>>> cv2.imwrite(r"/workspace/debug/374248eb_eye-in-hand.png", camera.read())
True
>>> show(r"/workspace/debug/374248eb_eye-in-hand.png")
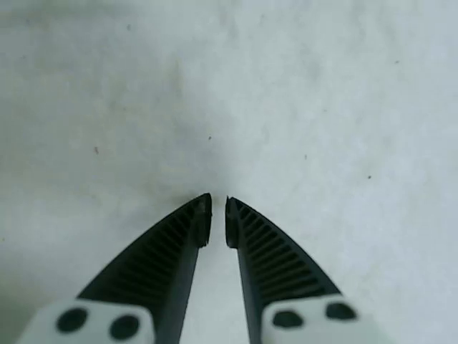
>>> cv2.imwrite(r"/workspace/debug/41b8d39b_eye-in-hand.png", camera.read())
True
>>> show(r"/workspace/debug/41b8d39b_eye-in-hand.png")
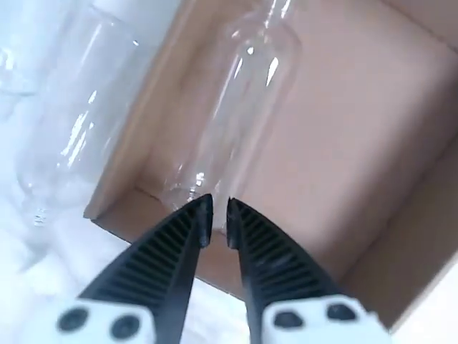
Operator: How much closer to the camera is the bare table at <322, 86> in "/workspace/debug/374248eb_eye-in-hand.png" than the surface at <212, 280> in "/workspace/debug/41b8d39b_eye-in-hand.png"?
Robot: 5.4 cm
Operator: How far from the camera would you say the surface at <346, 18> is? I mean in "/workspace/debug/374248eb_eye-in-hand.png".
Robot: roughly 12.0 cm
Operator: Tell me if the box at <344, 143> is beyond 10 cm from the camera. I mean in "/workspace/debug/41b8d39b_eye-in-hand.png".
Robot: yes
